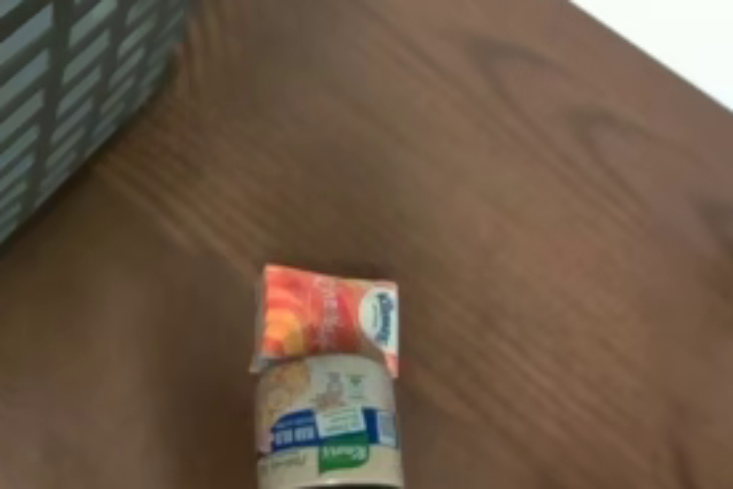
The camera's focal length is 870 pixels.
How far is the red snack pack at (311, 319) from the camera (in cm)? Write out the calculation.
Actual size ≈ 7.2 cm
Opposite edges: (257, 318), (395, 323)
Size in pixels = sqrt((395 - 257)^2 + (323 - 318)^2) = 138 px
Distance from the camera = focal length * actual size / size in pixels = 870 * 7.2 / 138 = 45.4 cm
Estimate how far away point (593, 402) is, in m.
0.500
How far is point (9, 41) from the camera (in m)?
0.242
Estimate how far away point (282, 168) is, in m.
0.510
